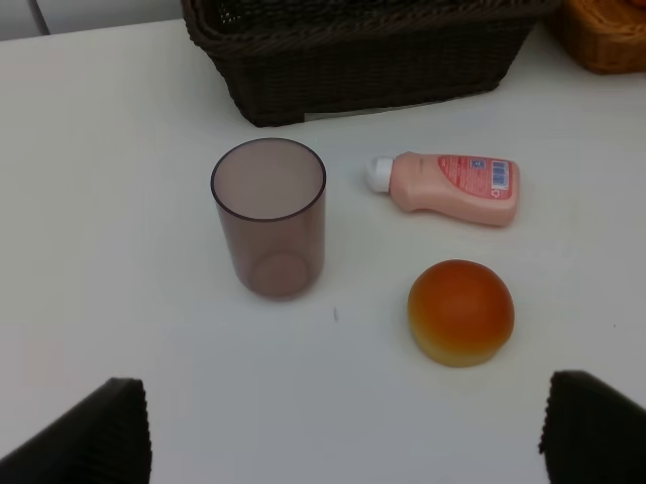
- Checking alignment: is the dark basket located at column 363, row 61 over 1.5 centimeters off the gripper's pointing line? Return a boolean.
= true
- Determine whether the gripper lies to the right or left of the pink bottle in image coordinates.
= left
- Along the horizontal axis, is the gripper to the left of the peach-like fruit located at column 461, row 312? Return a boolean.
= true
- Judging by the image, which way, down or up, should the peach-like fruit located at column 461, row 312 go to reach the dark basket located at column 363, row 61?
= up
